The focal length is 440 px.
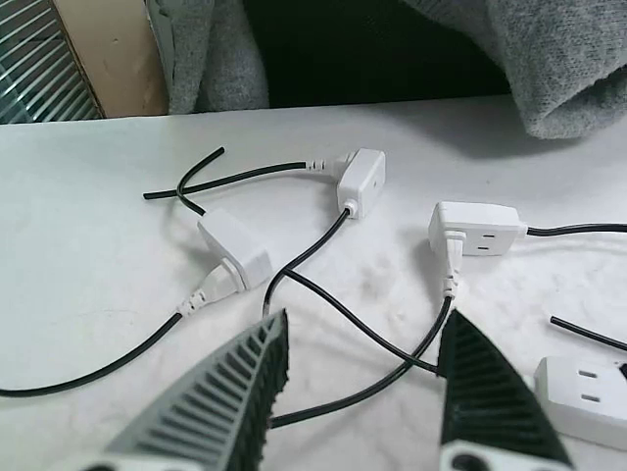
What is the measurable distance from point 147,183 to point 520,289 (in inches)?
9.94

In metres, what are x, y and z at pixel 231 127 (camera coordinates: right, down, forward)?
(-0.063, -0.089, 0.376)

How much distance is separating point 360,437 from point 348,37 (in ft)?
1.11

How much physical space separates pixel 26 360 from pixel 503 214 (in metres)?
0.26

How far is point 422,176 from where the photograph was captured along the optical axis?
305 mm

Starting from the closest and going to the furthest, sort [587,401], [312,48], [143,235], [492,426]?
[492,426], [587,401], [143,235], [312,48]

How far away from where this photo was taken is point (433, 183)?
0.981 feet

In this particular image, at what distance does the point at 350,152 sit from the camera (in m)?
0.30

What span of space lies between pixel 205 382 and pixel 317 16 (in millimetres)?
373

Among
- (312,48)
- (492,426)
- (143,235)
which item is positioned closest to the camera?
(492,426)

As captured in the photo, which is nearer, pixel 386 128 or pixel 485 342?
pixel 485 342

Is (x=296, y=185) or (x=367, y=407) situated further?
(x=296, y=185)

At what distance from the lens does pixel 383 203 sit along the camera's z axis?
0.29 metres

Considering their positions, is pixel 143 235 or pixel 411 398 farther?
pixel 143 235

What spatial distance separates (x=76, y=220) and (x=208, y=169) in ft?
0.32

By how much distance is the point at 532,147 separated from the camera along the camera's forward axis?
12.41 inches

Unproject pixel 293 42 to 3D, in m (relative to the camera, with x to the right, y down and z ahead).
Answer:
(-0.012, -0.173, 0.408)

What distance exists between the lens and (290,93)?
0.44 metres

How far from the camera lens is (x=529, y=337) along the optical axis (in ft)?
0.69

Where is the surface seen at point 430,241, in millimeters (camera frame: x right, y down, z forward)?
(73, 6, 259)

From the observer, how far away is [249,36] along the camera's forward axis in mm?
404

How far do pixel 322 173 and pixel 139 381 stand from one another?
0.592ft

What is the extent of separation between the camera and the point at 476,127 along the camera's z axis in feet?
1.13
